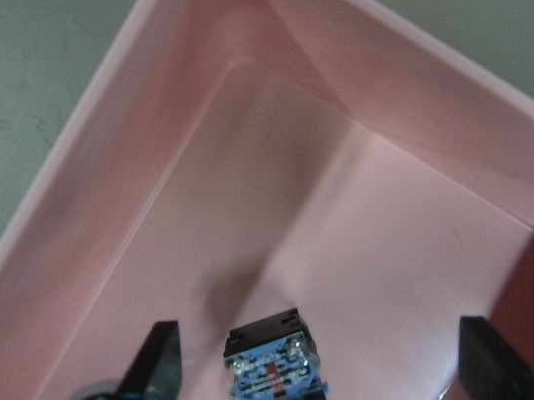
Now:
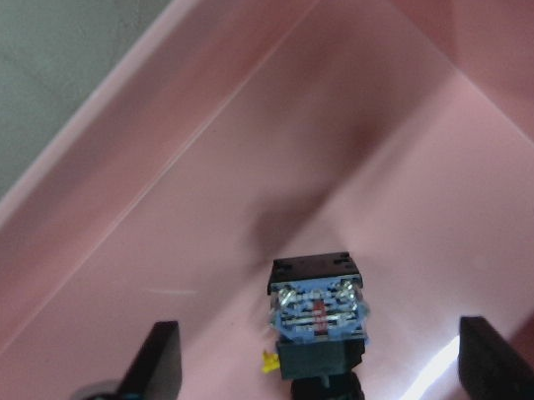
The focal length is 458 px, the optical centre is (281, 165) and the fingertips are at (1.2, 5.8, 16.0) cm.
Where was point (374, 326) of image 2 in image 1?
[336, 372]
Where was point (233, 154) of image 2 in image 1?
[172, 239]
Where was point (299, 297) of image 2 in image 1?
[252, 365]
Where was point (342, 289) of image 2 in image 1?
[290, 348]
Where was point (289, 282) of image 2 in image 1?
[241, 352]
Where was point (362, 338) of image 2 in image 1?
[320, 389]
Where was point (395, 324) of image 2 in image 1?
[356, 365]
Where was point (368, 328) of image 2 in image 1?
[327, 377]
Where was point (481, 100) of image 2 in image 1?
[386, 145]
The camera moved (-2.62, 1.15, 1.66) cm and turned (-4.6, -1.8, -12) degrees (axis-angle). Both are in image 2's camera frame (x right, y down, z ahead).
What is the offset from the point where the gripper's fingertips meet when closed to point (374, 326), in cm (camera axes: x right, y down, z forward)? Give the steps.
In image 1: (336, 372)
Lens distortion: small
With the camera's turn undone = (336, 372) rotated by (4.6, 1.8, 12) degrees = (309, 338)
Parallax in x = 309 − 374 = -65 px
Pixels from centre = 309 − 281 = 28 px
Depth = (focal length × move right − pixels from centre × move ahead) / parallax = (458 × (-2.62) − 28 × 1.66) / (-65) = (-1199.96 − 46.48) / (-65) = -1246.44 / (-65) = 19.2 cm
Right of the camera = (x − centre x) × depth / focal length = (374 − 281) × 19.2 / 458 = 3.9 cm
Down from the camera = (y − centre y) × depth / focal length = (326 − 165) × 19.2 / 458 = 6.7 cm
Offset = (right, down, depth) − fingertips = (3.9, 6.7, 19.2) − (1.2, 5.8, 16.0) = (2.7, 0.9, 3.2) cm
Between the fingers? no
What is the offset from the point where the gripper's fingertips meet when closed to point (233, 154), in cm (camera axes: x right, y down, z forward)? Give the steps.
In image 1: (172, 239)
Lens distortion: small
With the camera's turn undone = (172, 239) rotated by (4.6, 1.8, 12) degrees = (179, 179)
Parallax in x = 179 − 233 = -54 px
Pixels from centre = 179 − 281 = -102 px
Depth = (focal length × move right − pixels from centre × move ahead) / parallax = (458 × (-2.62) − (-102) × 1.66) / (-54) = (-1199.96 − (-169.32)) / (-54) = -1030.64 / (-54) = 19.1 cm
Right of the camera = (x − centre x) × depth / focal length = (233 − 281) × 19.1 / 458 = -2.0 cm
Down from the camera = (y − centre y) × depth / focal length = (154 − 165) × 19.1 / 458 = -0.5 cm
Offset = (right, down, depth) − fingertips = (-2.0, -0.5, 19.1) − (1.2, 5.8, 16.0) = (-3.2, -6.3, 3.1) cm
Between the fingers? no
